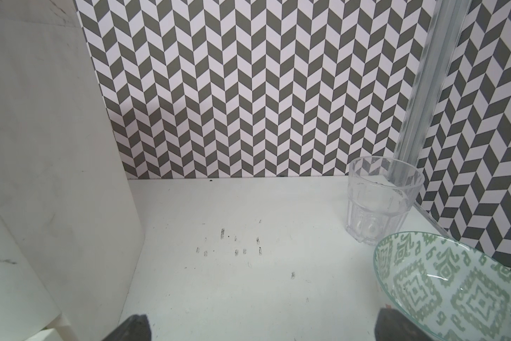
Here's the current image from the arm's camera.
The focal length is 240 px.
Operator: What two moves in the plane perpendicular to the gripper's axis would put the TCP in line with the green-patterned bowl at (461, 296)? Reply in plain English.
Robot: You'd move 201 millimeters to the right and 100 millimeters down.
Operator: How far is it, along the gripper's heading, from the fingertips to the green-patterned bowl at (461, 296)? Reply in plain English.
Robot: About 93 millimeters along the axis.
